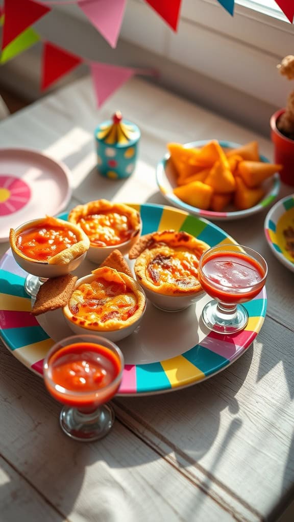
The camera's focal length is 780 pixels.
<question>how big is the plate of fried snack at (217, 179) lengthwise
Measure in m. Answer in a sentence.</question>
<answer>Lengthwise, the plate of fried snack at (217, 179) comes in at around 0.164 meters.</answer>
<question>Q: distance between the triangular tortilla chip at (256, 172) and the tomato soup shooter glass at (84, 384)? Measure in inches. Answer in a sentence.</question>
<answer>The tomato soup shooter glass at (84, 384) lies at a distance from the triangular tortilla chip at (256, 172) of about 16.3 inches.</answer>
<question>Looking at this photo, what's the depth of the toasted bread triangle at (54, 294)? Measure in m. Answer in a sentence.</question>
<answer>Measured from the camera, the toasted bread triangle at (54, 294) is 0.827 meters away.</answer>
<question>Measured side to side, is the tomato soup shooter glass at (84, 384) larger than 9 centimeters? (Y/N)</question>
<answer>N</answer>
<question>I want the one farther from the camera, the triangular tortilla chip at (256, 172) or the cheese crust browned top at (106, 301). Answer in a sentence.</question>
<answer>Of the triangular tortilla chip at (256, 172) and the cheese crust browned top at (106, 301), the one farther from the camera is the triangular tortilla chip.</answer>
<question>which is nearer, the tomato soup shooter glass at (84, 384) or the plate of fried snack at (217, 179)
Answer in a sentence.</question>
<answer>Comparing how far the tomato soup shooter glass at (84, 384) and the plate of fried snack at (217, 179) are from the camera, the nearer is the tomato soup shooter glass.</answer>
